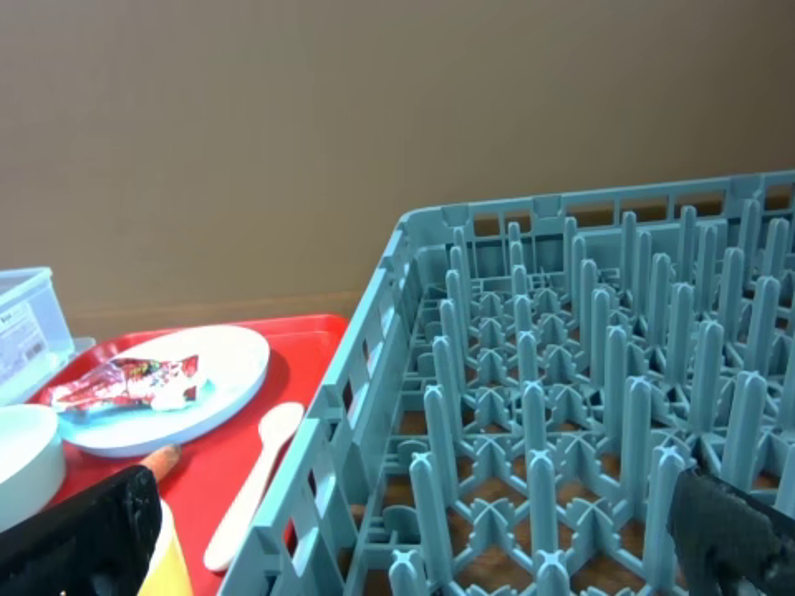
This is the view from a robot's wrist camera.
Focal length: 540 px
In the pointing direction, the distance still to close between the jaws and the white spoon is 27 cm.
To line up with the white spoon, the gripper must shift left.
